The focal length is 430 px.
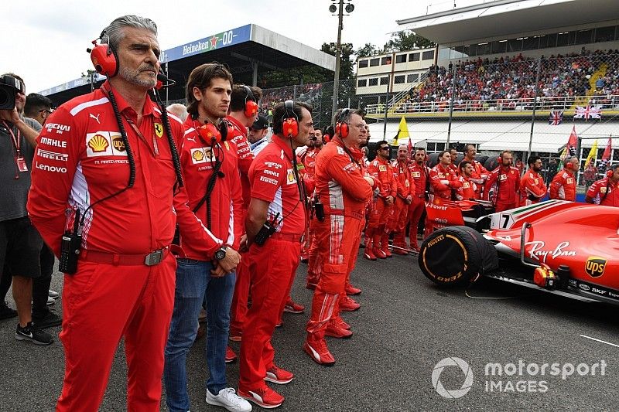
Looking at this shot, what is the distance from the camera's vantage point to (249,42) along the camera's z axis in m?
22.9

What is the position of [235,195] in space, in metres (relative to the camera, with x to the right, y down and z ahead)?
(-0.44, -0.06, 2.52)

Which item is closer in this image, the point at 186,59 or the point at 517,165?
the point at 517,165

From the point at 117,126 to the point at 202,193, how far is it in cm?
63

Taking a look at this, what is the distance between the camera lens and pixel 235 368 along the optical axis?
3.15 m

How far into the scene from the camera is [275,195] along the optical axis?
2836mm

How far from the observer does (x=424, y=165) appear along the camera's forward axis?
828 cm

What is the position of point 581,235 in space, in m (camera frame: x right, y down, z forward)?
(2.87, 0.31, 4.52)

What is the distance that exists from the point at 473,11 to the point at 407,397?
28.5m

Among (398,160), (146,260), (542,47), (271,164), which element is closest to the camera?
(146,260)

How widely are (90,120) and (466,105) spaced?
20.3m

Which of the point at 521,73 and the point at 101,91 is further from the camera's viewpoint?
the point at 521,73

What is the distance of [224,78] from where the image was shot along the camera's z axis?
2.39 metres

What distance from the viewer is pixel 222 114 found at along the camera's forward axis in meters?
2.39

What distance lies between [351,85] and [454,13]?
16.6 m

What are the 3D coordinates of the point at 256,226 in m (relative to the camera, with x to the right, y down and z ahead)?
(-0.34, 0.13, 2.71)

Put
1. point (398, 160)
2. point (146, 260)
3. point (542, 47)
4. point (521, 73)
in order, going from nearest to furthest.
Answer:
point (146, 260) → point (398, 160) → point (521, 73) → point (542, 47)

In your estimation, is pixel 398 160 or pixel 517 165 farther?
pixel 517 165

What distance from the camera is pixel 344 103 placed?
50.0 feet

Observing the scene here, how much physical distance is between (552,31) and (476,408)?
28881 millimetres

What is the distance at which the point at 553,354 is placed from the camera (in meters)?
3.57

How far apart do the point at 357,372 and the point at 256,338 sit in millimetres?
872

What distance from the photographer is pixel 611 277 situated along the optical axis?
13.1 feet
